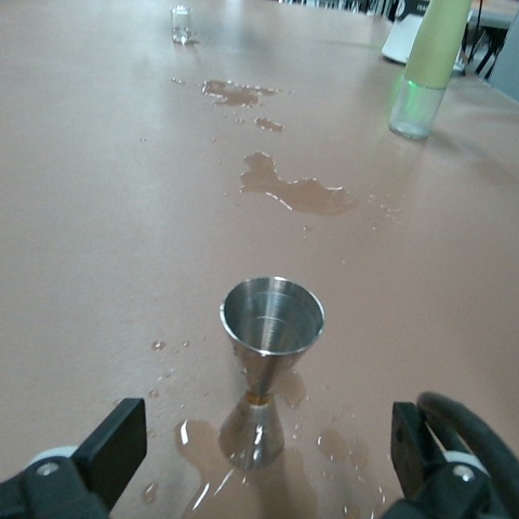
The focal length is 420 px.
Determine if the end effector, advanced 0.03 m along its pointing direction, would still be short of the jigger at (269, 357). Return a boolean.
false
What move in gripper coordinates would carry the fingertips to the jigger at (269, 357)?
left by 0.001 m, then up by 0.021 m, then forward by 0.017 m
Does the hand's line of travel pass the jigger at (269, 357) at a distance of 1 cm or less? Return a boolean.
false
